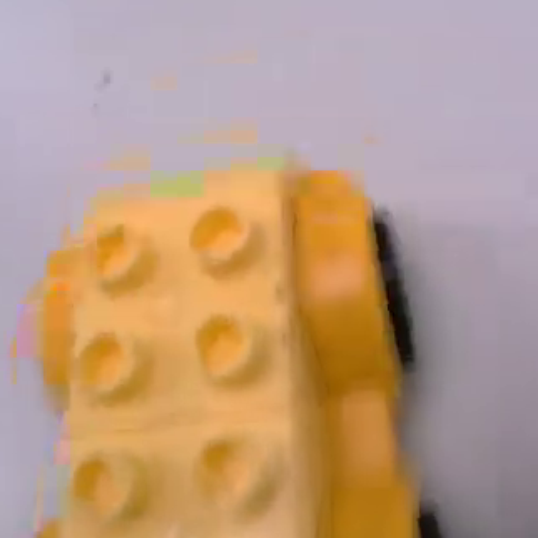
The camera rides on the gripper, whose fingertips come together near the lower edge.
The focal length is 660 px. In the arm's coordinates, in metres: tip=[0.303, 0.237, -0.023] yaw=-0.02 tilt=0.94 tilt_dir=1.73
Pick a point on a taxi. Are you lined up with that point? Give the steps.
Taxi: pixel (192, 430)
Spot straight below the gripper: (290, 525)
Offset right in the picture ≈ -0.006 m
Offset up in the picture ≈ 0.009 m
Picture right, in the arm's axes = (cos(yaw), sin(yaw)) = (cos(-0.02), sin(-0.02)) = (1.000, -0.020)
Picture up, in the arm's axes = (-sin(yaw), cos(yaw)) = (0.020, 1.000)
Move = offset right × picture right + offset up × picture up = -0.006 × (1.000, -0.020) + 0.009 × (0.020, 1.000) = (-0.006, 0.009) m
New position = tip + move = (0.303, 0.237) + (-0.006, 0.009) = (0.297, 0.246) m
Length of the move = √((-0.006)² + 0.009²) = 0.011 m
Lined up (within 0.02 m)? 0.011 < 0.02, so yes
